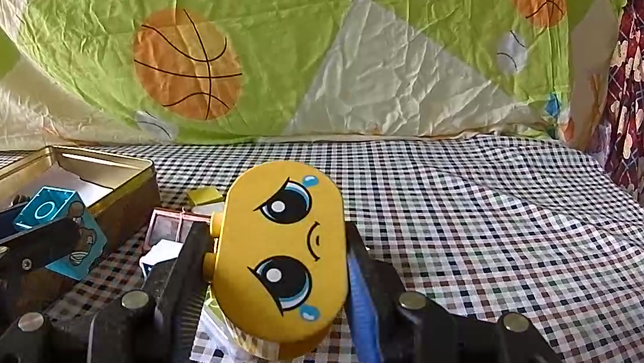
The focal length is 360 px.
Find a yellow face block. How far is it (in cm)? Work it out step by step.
Pixel: (281, 256)
Endpoints: (215, 259), (346, 259)
Apparent size = 346 - 215 = 131 px
Real size ≈ 3.8 cm
Depth = focal length * real size / apparent size = 360 * 3.8 / 131 = 10.4 cm
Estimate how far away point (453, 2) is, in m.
0.43
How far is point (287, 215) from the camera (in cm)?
10.9
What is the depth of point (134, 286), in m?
0.25
